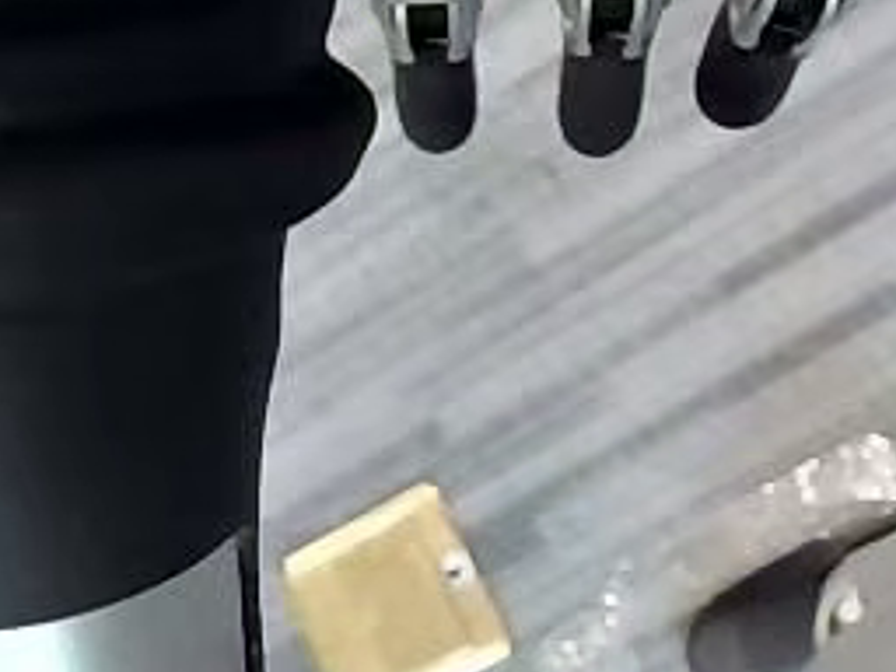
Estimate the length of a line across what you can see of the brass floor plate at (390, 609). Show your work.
True size ≈ 11.6 cm
Edge pixels: (313, 650), (474, 565)
Size in the image = √((474 - 313)² + (650 - 565)²) = 182 px
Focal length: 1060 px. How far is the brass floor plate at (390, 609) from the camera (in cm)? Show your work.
Depth = focal length · true size / size in the image = 1060 · 11.6 / 182 = 67.6 cm
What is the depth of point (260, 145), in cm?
5.3
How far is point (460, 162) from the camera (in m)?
0.679
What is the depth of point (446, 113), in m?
0.215
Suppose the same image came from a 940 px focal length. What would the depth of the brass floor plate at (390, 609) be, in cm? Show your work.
Depth = focal length · true size / size in the image = 940 · 11.6 / 182 = 59.9 cm
